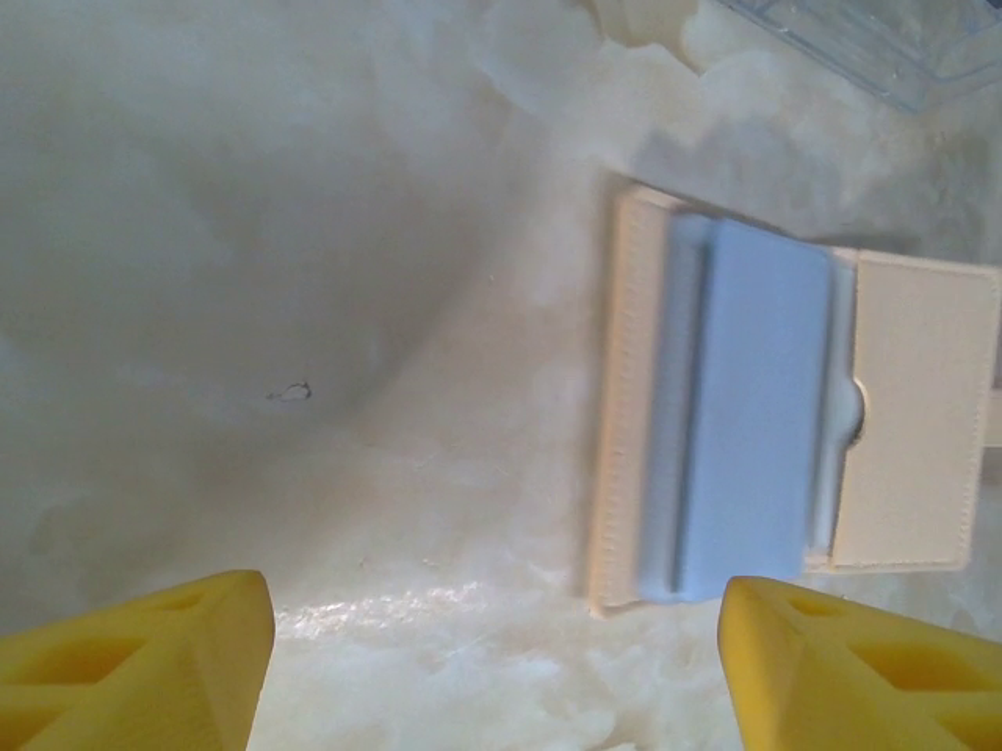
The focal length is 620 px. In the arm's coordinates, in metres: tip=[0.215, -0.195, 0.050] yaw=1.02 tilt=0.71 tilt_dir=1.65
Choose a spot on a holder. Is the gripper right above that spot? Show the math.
Holder: pixel (785, 440)
Where the gripper would land: (388, 539)
Offset right in the image ≈ 0.116 m
Offset up in the image ≈ 0.012 m
Image right, in the arm's axes = (cos(yaw), sin(yaw)) = (cos(1.02), sin(1.02)) = (0.523, 0.852)
Image up, in the arm's axes = (-sin(yaw), cos(yaw)) = (-0.852, 0.523)
Move = offset right × image right + offset up × image up = 0.116 × (0.523, 0.852) + 0.012 × (-0.852, 0.523) = (0.050, 0.105) m
Target = tip + move = (0.215, -0.195) + (0.050, 0.105) = (0.265, -0.090) m
Length of the move = √(0.050² + 0.105²) = 0.116 m
Lined up (within 0.02 m)? 0.116 ≥ 0.02, so no
